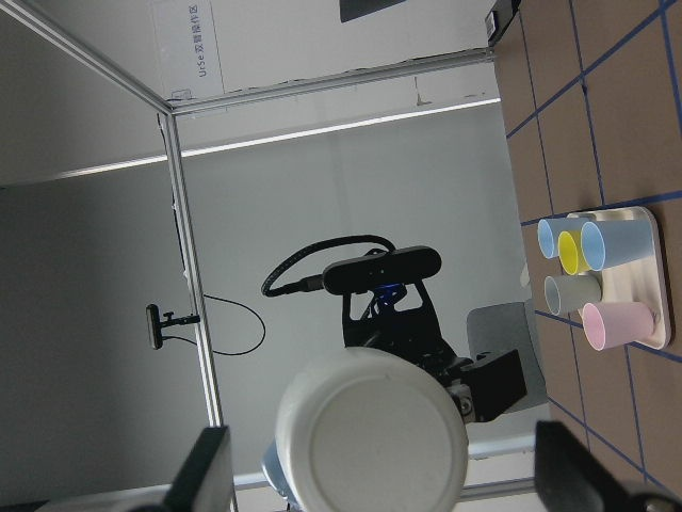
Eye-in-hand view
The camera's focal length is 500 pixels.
* **depth of the IKEA cup located at (614,324):** 760mm
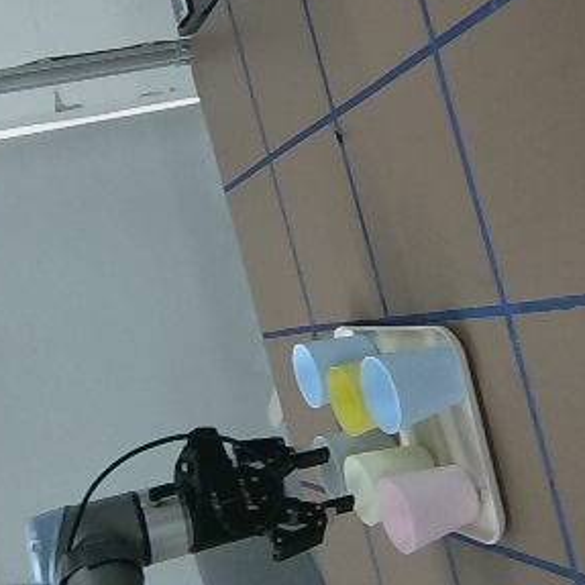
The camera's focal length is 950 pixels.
* **depth of the IKEA cup located at (431,504):** 923mm
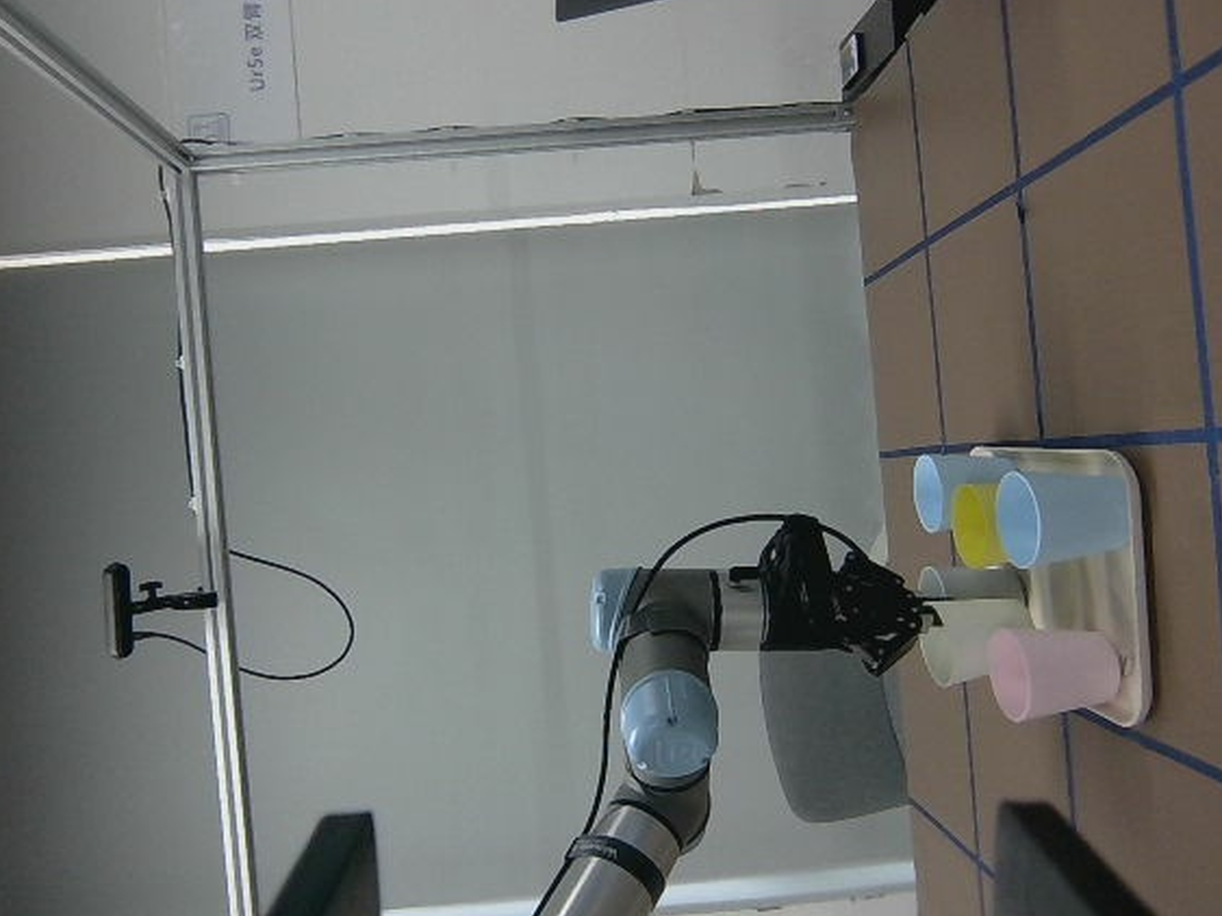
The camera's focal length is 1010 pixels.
* **depth of the IKEA cup located at (1058,519):** 757mm
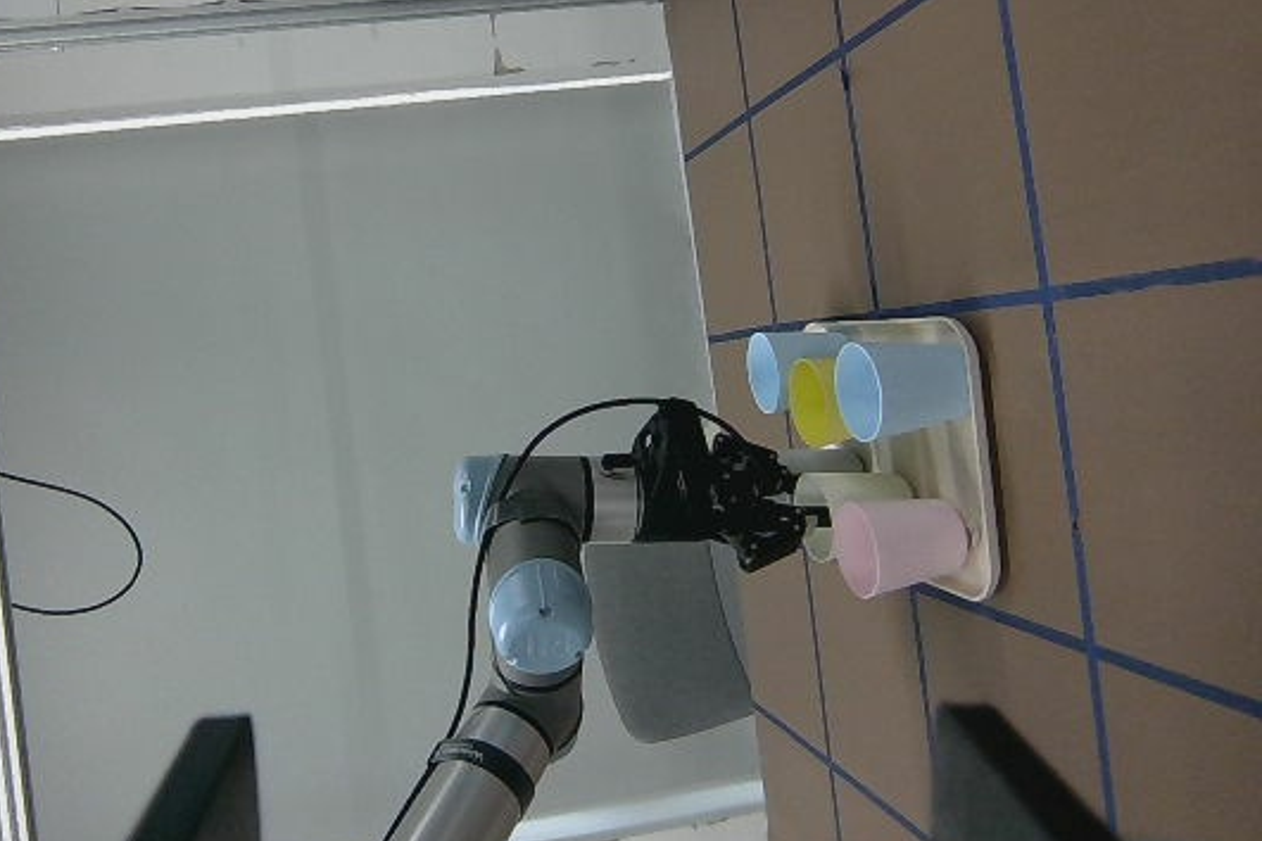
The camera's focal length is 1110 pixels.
* **depth of the IKEA cup located at (899,386):** 807mm
